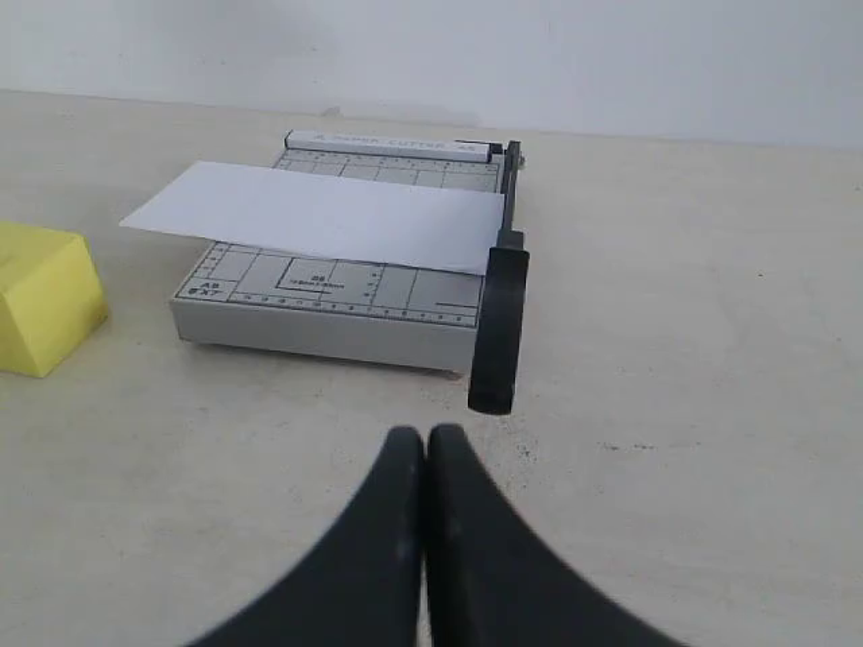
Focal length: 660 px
Query: For someone looking through this camera's viewfinder, is the yellow cube located at (51,299) on their left or right?
Result: left
Query: If this photo were flipped top-to-bottom, on which side would the yellow cube located at (51,299) appear, right or left?
Result: left
